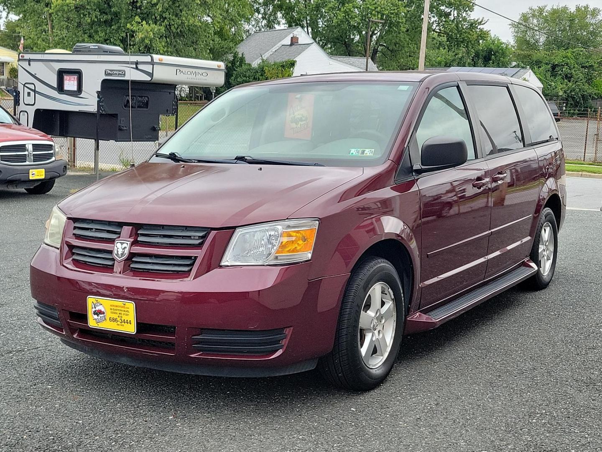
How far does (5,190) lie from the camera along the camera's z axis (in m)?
13.4

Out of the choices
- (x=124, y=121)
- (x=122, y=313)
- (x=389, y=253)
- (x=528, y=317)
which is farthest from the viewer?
(x=124, y=121)

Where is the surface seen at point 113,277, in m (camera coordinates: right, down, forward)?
(-0.89, 0.24, 3.57)

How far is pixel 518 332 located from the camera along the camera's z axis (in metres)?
5.25

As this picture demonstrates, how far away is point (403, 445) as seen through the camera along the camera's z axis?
10.9ft

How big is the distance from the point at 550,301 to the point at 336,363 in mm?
3054

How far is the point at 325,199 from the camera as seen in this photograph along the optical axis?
369 centimetres

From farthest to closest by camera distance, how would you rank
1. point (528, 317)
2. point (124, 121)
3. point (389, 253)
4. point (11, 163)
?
point (124, 121) > point (11, 163) > point (528, 317) > point (389, 253)

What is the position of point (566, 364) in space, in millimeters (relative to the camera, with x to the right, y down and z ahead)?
(1616, 840, 4555)

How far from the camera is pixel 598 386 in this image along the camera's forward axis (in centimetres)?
416

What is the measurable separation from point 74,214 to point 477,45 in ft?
224

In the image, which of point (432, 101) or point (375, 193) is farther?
point (432, 101)

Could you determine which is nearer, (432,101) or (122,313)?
(122,313)

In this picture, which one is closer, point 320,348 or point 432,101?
point 320,348

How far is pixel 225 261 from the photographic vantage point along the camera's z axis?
11.4 feet

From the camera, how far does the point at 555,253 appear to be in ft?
22.2

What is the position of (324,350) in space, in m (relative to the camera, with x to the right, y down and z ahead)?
(0.12, 0.61, 3.66)

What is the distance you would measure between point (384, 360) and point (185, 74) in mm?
12516

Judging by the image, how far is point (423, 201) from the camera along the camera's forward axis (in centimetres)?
436

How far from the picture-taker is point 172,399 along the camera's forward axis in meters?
3.85

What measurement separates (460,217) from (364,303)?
3.84ft

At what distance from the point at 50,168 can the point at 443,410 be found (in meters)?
10.0

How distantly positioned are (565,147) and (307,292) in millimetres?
32381
